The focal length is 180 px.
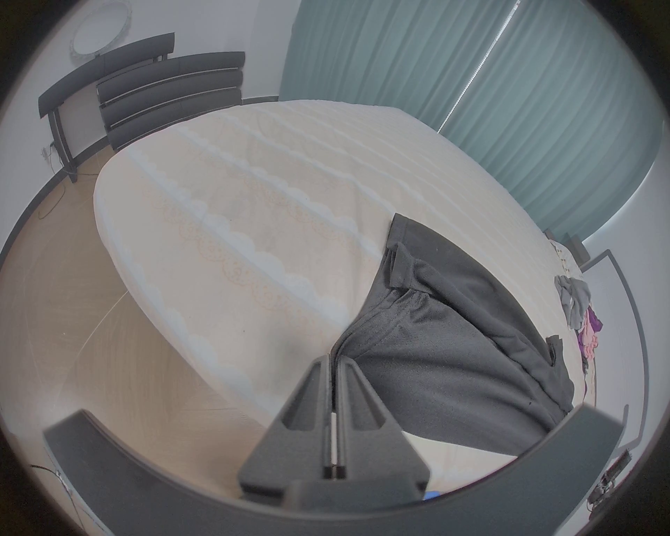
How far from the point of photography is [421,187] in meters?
0.284

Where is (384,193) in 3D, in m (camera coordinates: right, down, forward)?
(0.066, -0.101, 0.230)

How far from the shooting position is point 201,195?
0.141 metres

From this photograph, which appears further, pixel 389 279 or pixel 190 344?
pixel 389 279

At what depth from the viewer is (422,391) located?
10.7cm

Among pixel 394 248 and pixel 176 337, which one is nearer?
pixel 176 337

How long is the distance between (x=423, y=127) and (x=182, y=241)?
1143 mm

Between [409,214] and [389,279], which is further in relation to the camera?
[409,214]

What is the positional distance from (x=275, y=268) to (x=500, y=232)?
19.85 inches

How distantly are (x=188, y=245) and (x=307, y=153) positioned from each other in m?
0.203

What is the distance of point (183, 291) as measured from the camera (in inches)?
4.02

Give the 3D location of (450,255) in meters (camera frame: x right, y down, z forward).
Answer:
(0.121, -0.012, 0.170)

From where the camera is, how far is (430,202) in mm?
266

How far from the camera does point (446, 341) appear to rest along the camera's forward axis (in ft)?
0.415

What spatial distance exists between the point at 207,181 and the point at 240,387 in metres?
0.187

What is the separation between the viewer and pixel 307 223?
162 mm

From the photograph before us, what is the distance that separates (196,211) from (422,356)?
21.9 centimetres

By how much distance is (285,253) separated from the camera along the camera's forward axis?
140 mm

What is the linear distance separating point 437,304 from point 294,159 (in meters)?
0.234

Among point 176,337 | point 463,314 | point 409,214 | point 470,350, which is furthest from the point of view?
point 409,214

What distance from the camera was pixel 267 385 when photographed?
9.5 cm

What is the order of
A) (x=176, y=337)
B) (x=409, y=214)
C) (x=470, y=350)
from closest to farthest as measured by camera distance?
(x=176, y=337), (x=470, y=350), (x=409, y=214)

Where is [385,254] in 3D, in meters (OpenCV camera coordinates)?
(0.049, -0.013, 0.171)
